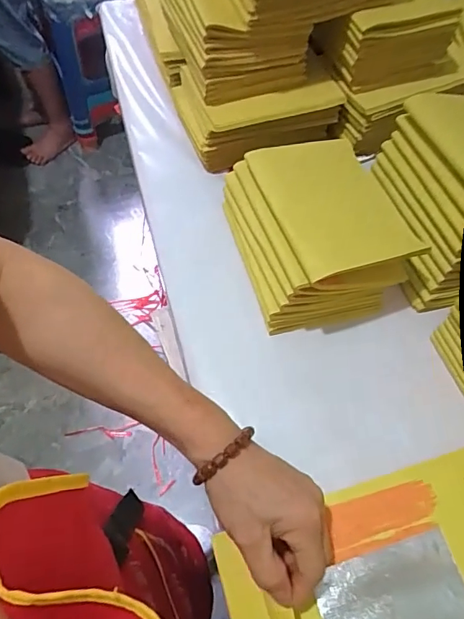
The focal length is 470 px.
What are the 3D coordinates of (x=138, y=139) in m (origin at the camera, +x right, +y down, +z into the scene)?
(-0.121, -0.220, 0.615)

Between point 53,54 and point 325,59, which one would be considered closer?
point 325,59

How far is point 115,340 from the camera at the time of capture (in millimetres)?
317

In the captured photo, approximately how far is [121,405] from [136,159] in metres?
0.375

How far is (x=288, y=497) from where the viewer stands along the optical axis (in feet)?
0.969

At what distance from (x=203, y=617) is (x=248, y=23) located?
796 millimetres

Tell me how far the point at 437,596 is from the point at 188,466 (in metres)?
0.965

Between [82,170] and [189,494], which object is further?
[82,170]

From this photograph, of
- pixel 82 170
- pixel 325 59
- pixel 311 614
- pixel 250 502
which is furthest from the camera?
pixel 82 170

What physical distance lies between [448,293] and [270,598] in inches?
12.02

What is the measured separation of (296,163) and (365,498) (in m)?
0.298

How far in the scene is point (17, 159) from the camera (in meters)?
1.874

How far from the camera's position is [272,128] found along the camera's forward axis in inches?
21.29

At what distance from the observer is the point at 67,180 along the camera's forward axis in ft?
5.973

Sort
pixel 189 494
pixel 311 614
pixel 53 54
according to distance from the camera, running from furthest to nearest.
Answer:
pixel 53 54 → pixel 189 494 → pixel 311 614

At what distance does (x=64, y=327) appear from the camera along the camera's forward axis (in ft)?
0.992

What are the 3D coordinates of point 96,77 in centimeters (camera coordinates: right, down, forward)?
(-47.5, -81.3, 165.9)

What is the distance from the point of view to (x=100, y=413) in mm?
1309

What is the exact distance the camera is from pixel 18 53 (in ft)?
5.373

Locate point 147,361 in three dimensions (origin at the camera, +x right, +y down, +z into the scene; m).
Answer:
(-0.057, 0.035, 0.323)

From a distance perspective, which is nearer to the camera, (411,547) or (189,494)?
(411,547)

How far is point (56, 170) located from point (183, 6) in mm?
1526

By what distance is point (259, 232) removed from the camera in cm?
44.8
